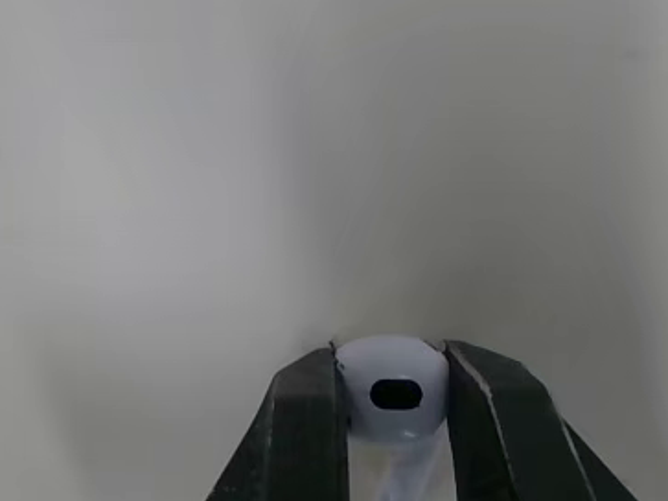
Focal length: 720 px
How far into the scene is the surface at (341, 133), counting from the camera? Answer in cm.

About 9.3 cm.

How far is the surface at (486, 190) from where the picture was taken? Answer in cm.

About 9.6 cm.

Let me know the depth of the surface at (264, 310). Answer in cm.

About 10.0 cm.

